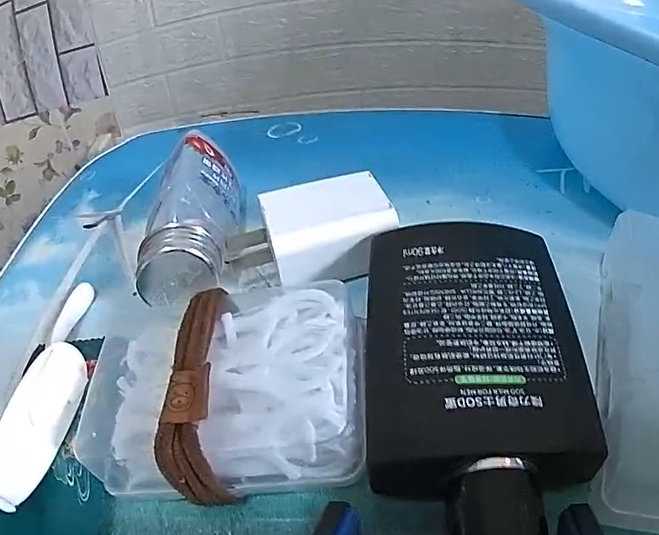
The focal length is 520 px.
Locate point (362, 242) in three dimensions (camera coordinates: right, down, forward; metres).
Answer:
(0.011, -0.009, 0.179)

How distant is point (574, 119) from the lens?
207 millimetres

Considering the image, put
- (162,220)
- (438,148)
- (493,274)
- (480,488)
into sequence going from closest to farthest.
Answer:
(480,488) → (493,274) → (162,220) → (438,148)

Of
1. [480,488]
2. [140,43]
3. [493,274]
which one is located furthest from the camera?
[140,43]

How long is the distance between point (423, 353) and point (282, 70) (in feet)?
2.219

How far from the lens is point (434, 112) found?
0.301 metres

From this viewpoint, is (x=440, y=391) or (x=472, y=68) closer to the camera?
(x=440, y=391)

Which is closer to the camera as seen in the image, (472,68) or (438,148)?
(438,148)

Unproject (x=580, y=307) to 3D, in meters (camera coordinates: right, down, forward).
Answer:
(0.089, 0.012, 0.168)

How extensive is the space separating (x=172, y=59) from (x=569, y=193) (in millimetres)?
662

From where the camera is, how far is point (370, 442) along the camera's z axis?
0.382ft

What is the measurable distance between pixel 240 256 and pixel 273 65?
1.963 ft

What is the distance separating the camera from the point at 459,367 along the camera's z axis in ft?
0.413

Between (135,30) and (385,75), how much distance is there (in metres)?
0.379

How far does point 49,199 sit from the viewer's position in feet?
2.870

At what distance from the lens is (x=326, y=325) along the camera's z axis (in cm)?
13.8

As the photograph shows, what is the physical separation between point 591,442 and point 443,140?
20.1 cm

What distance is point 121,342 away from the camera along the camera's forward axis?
0.163 meters

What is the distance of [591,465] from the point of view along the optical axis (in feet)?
0.349

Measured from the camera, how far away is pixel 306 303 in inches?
5.75

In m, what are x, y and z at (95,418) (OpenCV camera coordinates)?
(-0.068, 0.037, 0.131)

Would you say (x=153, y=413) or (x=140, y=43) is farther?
(x=140, y=43)

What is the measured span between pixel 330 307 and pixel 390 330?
18 mm
